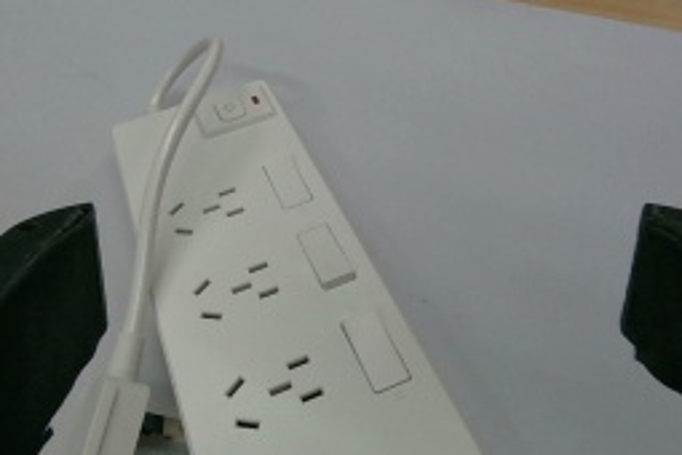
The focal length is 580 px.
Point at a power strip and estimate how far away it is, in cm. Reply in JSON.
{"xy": [324, 424], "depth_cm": 18.9}
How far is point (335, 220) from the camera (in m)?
0.244
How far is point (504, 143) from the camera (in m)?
0.299
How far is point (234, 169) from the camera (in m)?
0.268
